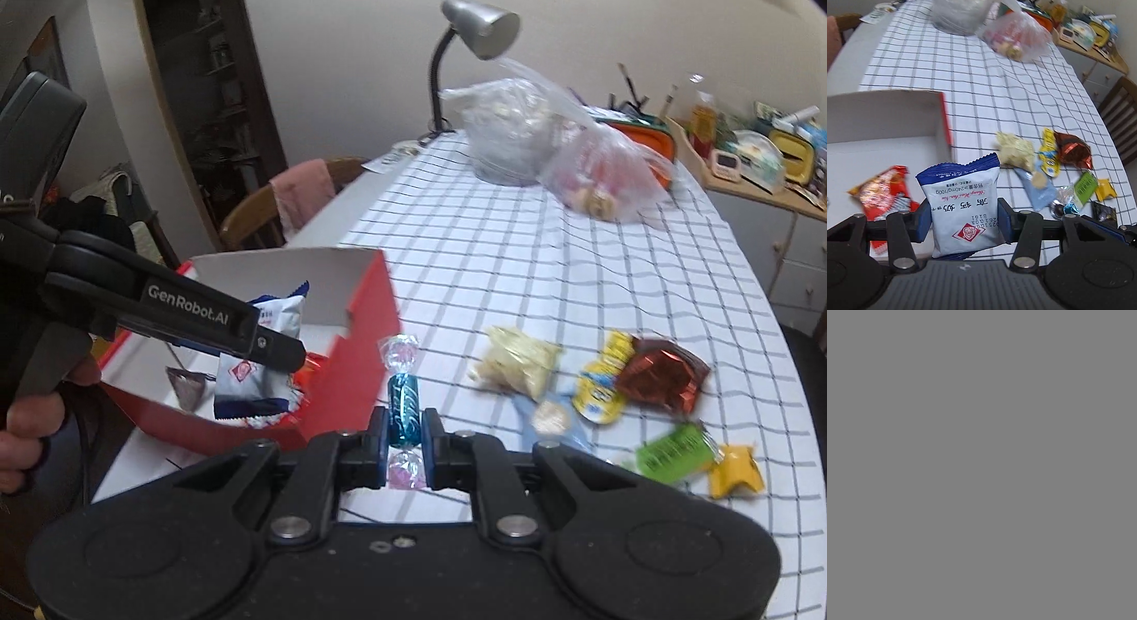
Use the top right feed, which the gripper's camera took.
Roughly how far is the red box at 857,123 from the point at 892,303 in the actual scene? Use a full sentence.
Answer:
The straight-line distance between the red box at 857,123 and the point at 892,303 is 31.1 cm.
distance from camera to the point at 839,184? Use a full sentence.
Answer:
The camera is separated from the point at 839,184 by 26.7 cm.
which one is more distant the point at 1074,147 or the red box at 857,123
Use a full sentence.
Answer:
Of the point at 1074,147 and the red box at 857,123, the more remote from the camera is the point at 1074,147.
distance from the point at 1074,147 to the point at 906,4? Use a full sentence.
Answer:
Going straight from the point at 1074,147 to the point at 906,4 covers 78.6 cm.
